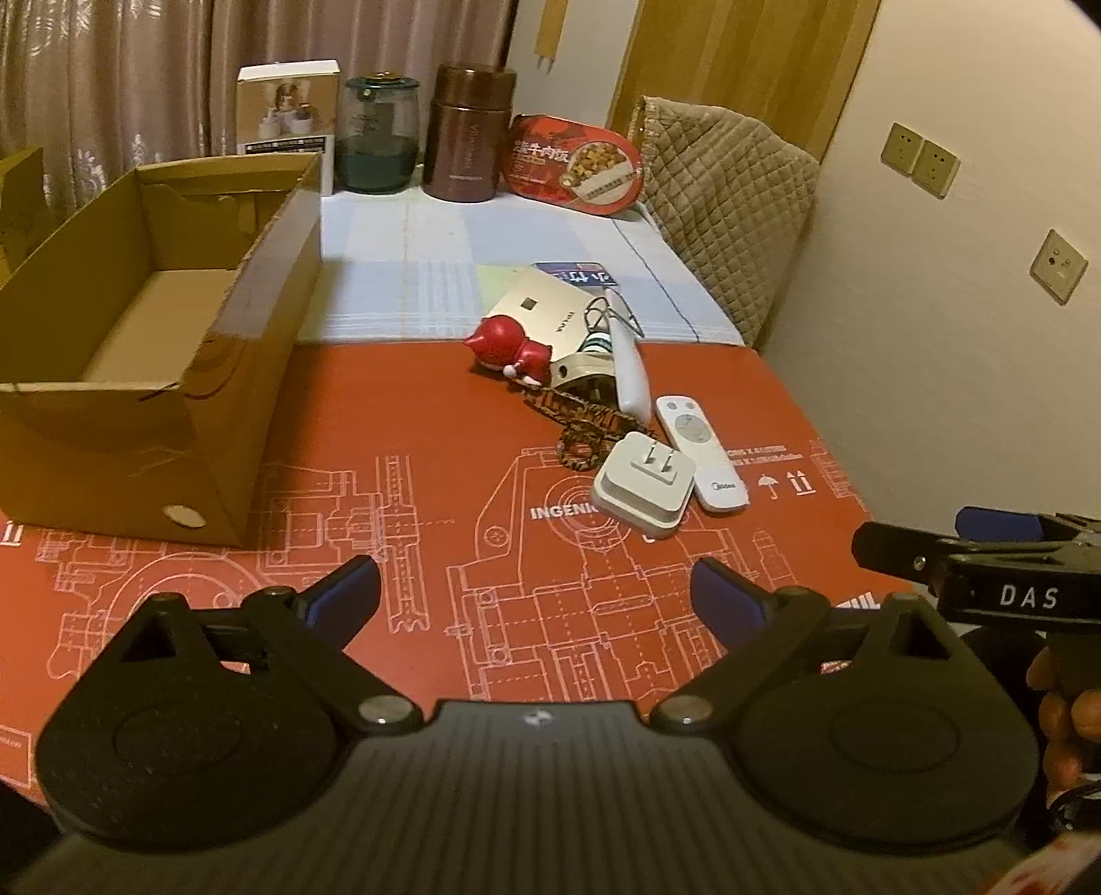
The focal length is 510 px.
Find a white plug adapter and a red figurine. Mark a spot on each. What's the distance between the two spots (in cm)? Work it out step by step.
White plug adapter: pixel (644, 482), depth ≈ 33.4 cm
Red figurine: pixel (499, 343), depth ≈ 40.1 cm
Difference in the image plane ≈ 14.5 cm
Depth difference = 40.1 - 33.4 = 6.7 cm
Total distance = √(difference in the image plane² + depth difference²) = √(14.5² + 6.7²) = 16.0 cm
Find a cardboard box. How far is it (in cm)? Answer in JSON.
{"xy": [151, 324], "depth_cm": 37.9}
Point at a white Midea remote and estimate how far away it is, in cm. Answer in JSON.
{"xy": [720, 489], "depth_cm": 36.1}
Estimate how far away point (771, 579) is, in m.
0.329
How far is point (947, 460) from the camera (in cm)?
69.3
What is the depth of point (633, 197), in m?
0.685
